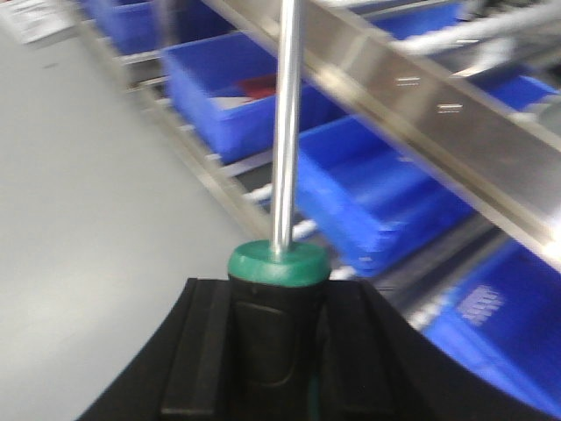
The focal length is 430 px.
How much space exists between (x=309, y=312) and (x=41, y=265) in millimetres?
1431

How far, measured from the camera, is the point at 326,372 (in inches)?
3.56

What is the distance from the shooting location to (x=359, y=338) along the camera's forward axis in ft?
0.31

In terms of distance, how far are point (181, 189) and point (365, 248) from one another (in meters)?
0.86

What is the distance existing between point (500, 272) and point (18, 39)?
7.705 ft

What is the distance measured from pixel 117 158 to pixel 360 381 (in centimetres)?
169.3

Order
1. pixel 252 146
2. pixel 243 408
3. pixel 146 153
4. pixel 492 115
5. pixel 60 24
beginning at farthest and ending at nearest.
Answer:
pixel 60 24 → pixel 146 153 → pixel 252 146 → pixel 492 115 → pixel 243 408

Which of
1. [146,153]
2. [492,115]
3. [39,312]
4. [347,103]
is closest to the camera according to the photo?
[492,115]

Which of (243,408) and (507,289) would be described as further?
(507,289)

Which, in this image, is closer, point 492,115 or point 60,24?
point 492,115

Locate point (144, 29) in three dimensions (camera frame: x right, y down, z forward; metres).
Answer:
(-0.434, -0.526, 1.397)

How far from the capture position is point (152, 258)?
1353mm

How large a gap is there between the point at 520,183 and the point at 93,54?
2.10 metres

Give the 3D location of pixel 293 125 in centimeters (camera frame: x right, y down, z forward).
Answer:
(0.3, -1.8, 11.3)

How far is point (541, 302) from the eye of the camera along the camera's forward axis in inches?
32.48

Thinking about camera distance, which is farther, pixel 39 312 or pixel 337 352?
pixel 39 312

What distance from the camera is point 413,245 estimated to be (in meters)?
0.94

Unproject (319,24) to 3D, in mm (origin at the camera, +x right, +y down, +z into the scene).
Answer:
(48, -207, 535)

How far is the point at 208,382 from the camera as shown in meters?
0.08

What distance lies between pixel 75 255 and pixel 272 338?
140.3 cm

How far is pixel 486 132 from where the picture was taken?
0.41 m

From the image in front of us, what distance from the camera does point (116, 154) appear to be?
5.441 feet

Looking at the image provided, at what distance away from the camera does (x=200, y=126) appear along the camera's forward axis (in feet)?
3.77
